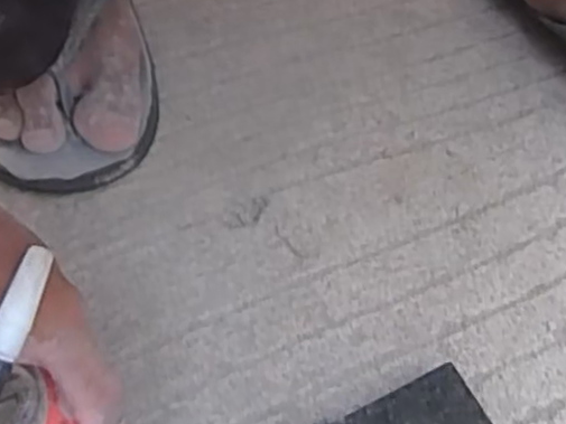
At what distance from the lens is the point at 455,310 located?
345 millimetres

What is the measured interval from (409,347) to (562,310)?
0.08m

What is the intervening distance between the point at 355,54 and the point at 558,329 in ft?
0.65

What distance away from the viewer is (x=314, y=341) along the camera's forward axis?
0.34 m

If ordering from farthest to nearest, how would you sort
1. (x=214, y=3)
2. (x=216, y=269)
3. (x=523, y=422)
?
(x=214, y=3) → (x=216, y=269) → (x=523, y=422)

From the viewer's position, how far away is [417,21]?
458 mm

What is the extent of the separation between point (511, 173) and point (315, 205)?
0.11 meters

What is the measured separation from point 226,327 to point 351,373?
0.06 m

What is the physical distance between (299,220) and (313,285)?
0.122 feet

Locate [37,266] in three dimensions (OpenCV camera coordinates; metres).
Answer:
(-0.079, 0.019, 0.249)

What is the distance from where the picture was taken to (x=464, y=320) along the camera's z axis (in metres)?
0.34

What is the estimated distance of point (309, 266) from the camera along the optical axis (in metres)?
0.36

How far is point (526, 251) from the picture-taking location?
1.191ft

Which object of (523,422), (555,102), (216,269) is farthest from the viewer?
(555,102)

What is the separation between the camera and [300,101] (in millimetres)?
422

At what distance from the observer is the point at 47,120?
0.38 m

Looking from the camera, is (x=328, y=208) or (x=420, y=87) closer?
(x=328, y=208)

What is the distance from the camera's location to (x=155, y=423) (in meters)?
0.32

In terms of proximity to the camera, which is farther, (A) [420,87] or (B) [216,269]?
(A) [420,87]

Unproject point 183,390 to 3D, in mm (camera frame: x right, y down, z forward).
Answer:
(-43, 79, 325)

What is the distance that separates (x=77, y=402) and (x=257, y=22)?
10.68 inches

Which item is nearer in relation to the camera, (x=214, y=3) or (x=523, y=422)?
(x=523, y=422)

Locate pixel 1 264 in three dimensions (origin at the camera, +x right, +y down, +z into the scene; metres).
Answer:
(-0.091, 0.018, 0.252)
